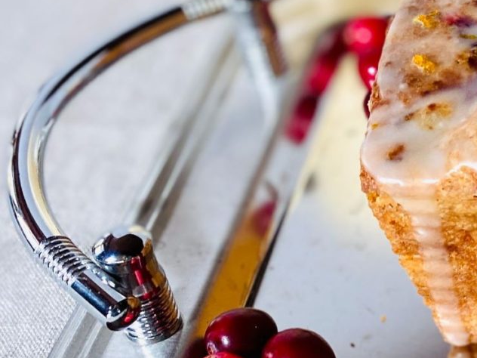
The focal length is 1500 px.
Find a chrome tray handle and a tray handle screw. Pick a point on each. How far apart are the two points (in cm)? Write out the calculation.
Chrome tray handle: pixel (120, 251), depth: about 32.4 cm
Tray handle screw: pixel (139, 282), depth: about 32.8 cm
Offset across the image: about 0.8 cm
Depth offset = 32.8 - 32.4 = 0.4 cm
Straight-line distance = sqrt(offset across the image^2 + depth offset^2) = sqrt(0.8^2 + 0.4^2) = 0.9 cm
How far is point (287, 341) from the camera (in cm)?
32.4
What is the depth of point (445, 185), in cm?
30.3
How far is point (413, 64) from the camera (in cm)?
31.8
